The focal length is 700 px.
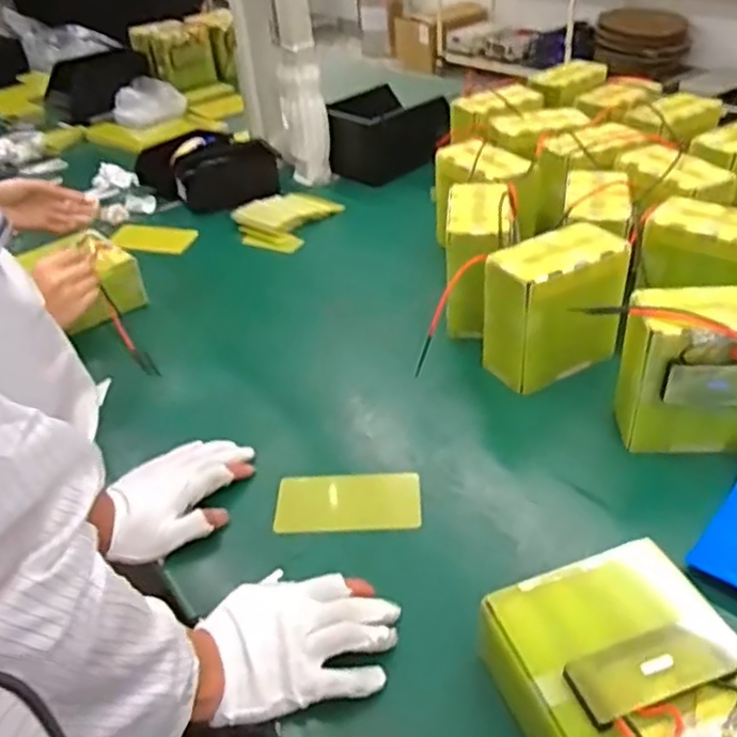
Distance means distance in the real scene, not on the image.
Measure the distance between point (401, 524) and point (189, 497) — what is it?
19.5cm

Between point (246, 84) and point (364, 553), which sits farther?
point (246, 84)

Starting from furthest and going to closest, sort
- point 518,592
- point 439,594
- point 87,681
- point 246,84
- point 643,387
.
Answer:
point 246,84, point 643,387, point 439,594, point 518,592, point 87,681

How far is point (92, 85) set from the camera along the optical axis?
1.771 m

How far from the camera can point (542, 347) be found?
0.754 meters

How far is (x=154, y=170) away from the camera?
1.222 metres

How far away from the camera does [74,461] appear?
0.284 m

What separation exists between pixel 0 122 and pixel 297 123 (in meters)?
0.923

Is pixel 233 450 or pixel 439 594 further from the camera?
pixel 233 450

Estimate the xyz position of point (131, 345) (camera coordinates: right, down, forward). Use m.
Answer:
(-0.293, -0.028, 0.872)

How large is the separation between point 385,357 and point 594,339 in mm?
245

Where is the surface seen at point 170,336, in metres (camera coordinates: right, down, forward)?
(-0.257, -0.041, 0.913)

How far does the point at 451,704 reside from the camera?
497mm

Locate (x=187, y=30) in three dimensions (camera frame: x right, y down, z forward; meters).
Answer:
(-0.480, -0.897, 1.869)

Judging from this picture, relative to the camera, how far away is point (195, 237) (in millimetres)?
1129

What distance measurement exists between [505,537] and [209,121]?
4.774 ft

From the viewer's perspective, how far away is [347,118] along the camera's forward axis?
120.6cm

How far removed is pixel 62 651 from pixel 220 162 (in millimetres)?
941

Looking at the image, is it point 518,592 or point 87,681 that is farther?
point 518,592

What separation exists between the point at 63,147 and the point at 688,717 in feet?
5.135

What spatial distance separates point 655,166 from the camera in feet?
2.903

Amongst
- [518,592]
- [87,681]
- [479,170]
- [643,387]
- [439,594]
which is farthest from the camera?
[479,170]

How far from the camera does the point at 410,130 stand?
124.1 cm
